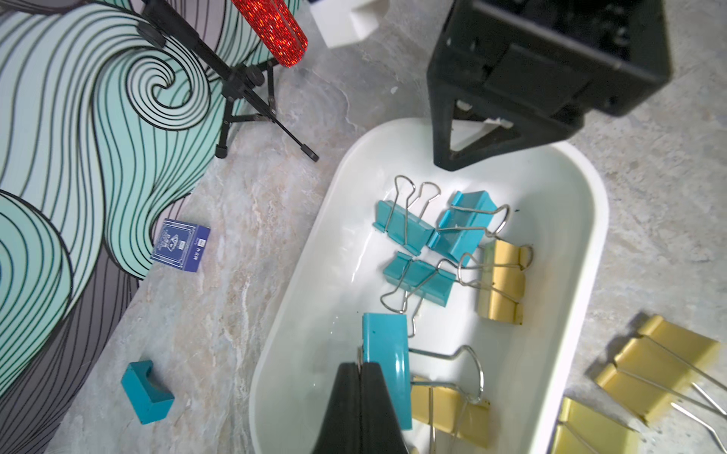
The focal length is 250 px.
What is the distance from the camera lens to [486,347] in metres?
0.18

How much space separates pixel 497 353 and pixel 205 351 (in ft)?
1.03

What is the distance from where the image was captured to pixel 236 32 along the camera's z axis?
40.6 centimetres

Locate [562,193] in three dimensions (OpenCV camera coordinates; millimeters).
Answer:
(118, -21, 147)

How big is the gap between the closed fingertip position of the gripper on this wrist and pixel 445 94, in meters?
0.11

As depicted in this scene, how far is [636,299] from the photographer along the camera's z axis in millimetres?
157

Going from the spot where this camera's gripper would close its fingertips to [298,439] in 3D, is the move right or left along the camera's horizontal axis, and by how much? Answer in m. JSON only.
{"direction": "left", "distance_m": 0.045}

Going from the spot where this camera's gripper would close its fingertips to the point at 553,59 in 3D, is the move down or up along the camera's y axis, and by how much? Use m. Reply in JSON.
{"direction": "up", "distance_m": 0.099}

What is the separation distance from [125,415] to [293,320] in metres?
0.34

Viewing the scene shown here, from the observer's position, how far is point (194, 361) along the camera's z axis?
1.013ft

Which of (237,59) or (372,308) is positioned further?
(237,59)

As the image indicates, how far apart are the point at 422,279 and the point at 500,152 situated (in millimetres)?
103

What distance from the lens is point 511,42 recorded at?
0.08 metres

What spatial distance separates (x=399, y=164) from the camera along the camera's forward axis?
222 mm

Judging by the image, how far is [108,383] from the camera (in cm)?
37.3

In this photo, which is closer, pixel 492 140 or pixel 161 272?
pixel 492 140

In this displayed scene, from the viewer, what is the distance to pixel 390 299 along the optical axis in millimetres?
220

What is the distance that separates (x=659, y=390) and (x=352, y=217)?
8.11 inches

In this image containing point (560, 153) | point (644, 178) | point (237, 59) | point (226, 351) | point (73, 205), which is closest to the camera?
point (560, 153)

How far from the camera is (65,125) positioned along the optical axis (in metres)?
0.31

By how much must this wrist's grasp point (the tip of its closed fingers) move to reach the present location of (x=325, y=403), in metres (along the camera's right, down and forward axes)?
(-0.029, 0.090, 0.128)

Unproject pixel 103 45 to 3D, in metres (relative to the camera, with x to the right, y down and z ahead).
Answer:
(-0.311, -0.214, 0.310)

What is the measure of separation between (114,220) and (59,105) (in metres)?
0.15

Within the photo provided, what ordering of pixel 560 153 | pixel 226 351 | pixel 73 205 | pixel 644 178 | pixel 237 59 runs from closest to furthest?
pixel 560 153
pixel 644 178
pixel 226 351
pixel 73 205
pixel 237 59

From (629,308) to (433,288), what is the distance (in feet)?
0.38

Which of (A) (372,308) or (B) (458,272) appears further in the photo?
(A) (372,308)

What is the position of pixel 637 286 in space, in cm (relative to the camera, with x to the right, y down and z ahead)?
(17.3, 3.2, 15.8)
